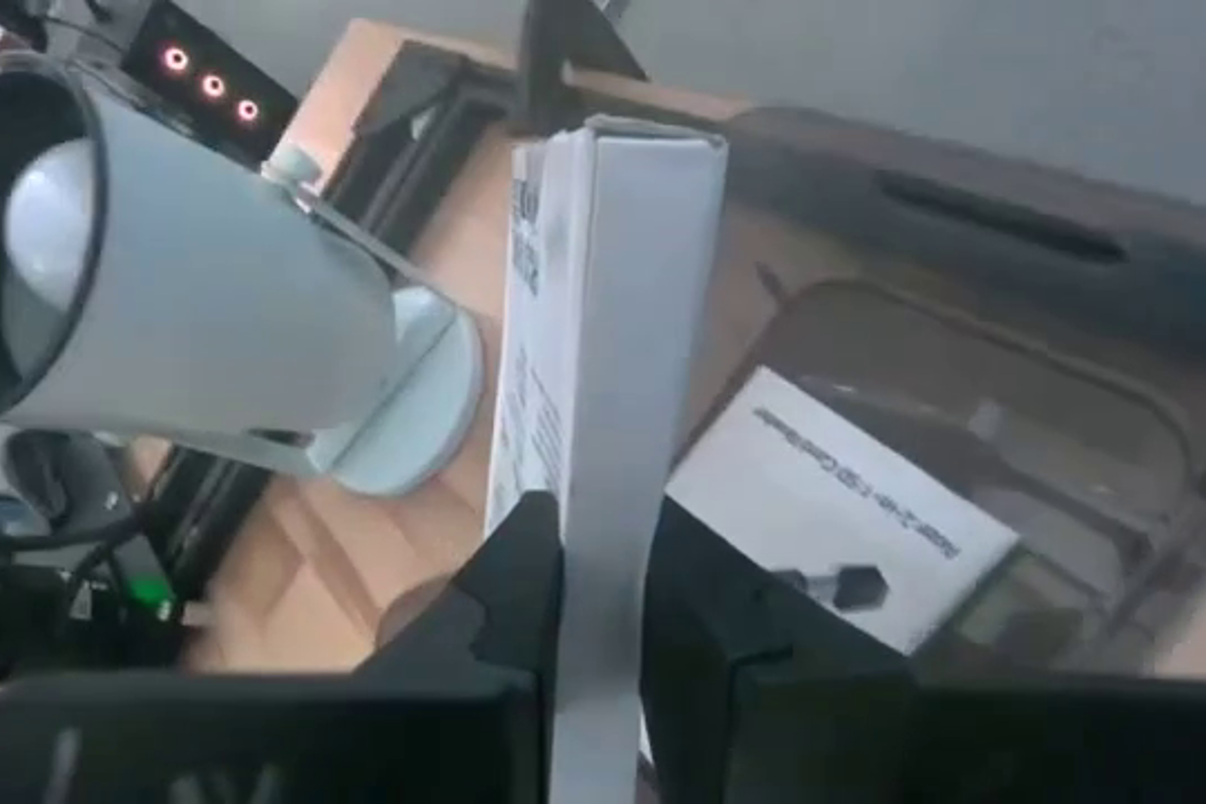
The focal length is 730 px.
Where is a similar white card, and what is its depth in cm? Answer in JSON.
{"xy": [843, 517], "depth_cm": 20.7}
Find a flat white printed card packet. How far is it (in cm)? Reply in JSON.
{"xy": [606, 425], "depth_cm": 7.7}
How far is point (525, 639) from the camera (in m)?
0.062
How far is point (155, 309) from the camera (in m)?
0.208
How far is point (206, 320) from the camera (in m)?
0.225
